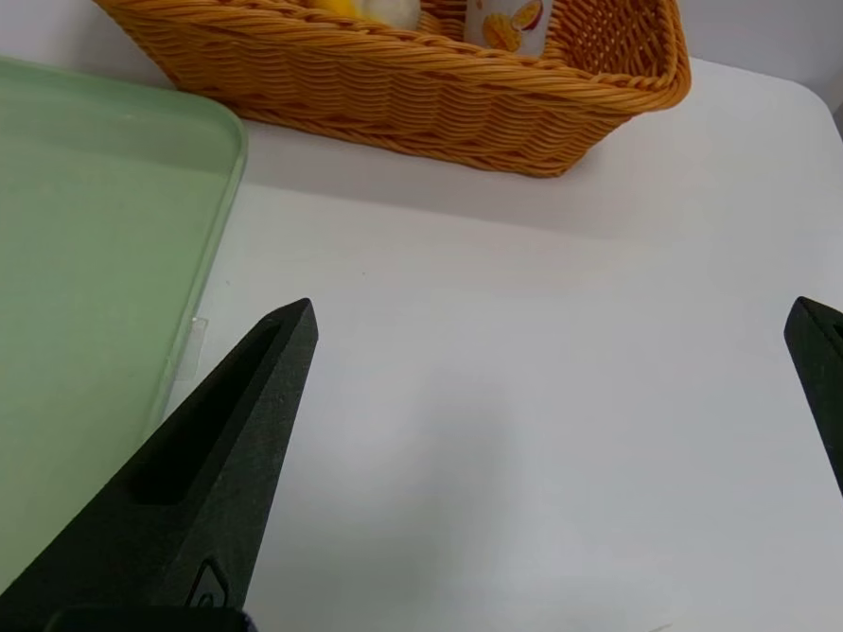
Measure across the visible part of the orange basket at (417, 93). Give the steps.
Real size ≈ 25.7 cm
Opposite edges: (180, 88), (689, 88)
Size in pixels = 689 − 180 = 509 px
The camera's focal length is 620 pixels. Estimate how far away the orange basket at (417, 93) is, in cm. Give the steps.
Depth = focal length × real size ÷ size in pixels = 620 × 25.7 ÷ 509 = 31.3 cm
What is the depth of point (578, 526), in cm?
25.9
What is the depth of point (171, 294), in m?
0.27
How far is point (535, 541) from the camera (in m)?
0.25
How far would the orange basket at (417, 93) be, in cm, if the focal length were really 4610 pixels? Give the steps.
Depth = focal length × real size ÷ size in pixels = 4610 × 25.7 ÷ 509 = 232.8 cm
